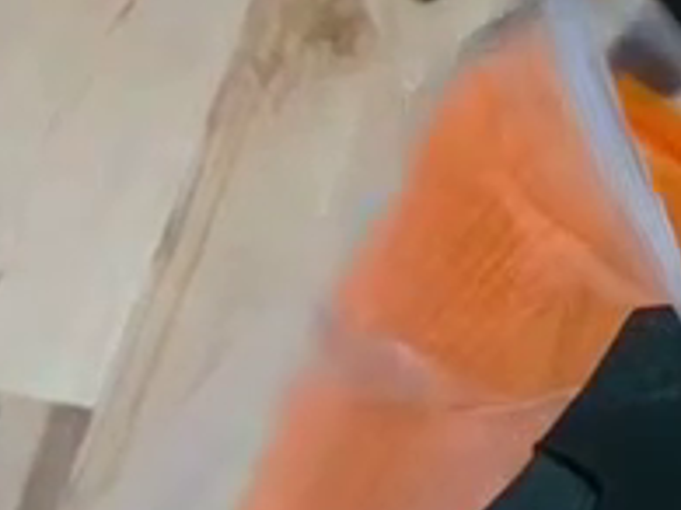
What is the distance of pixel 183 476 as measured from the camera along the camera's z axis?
282 mm

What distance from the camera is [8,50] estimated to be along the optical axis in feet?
1.27

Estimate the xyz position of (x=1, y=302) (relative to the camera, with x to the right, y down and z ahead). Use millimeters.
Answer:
(-83, 11, 313)

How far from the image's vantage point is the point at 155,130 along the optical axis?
0.37 meters

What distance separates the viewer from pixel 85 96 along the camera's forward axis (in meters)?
0.38

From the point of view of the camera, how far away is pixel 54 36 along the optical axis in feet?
1.30

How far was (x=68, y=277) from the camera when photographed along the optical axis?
0.32 meters

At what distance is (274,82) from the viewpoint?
39.7cm

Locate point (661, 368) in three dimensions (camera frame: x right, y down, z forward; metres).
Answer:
(0.025, 0.009, 0.086)

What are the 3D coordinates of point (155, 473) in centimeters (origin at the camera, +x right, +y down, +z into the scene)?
(-4.1, 5.0, 28.2)

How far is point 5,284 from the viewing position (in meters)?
0.32

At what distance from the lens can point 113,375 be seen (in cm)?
30.0
